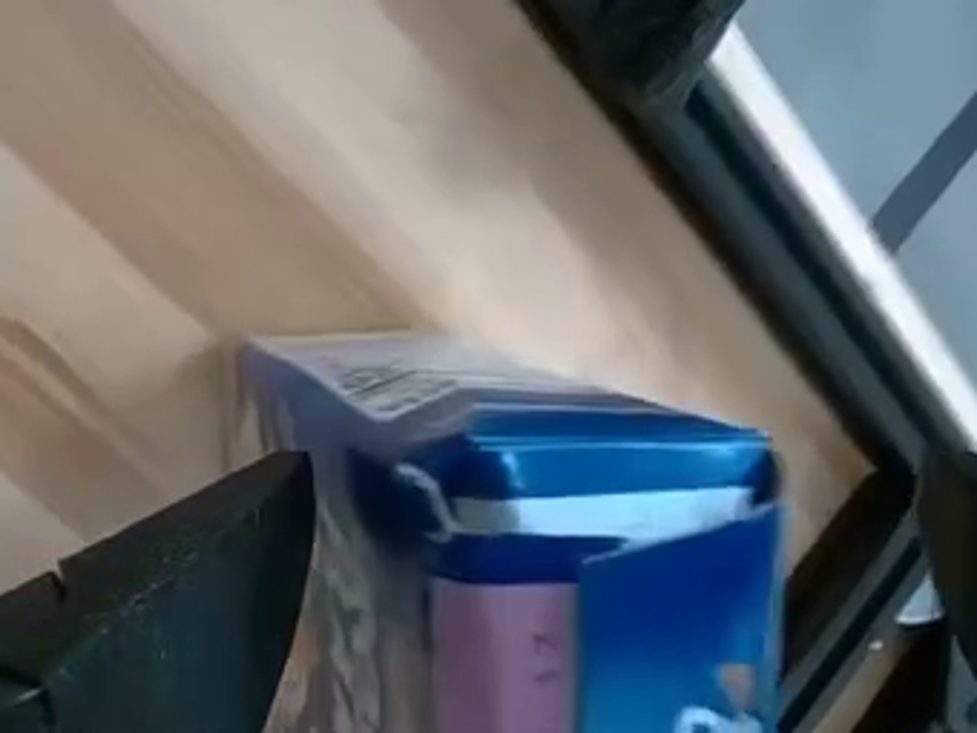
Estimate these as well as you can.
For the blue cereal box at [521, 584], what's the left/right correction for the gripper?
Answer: 0.5 inches to the left.
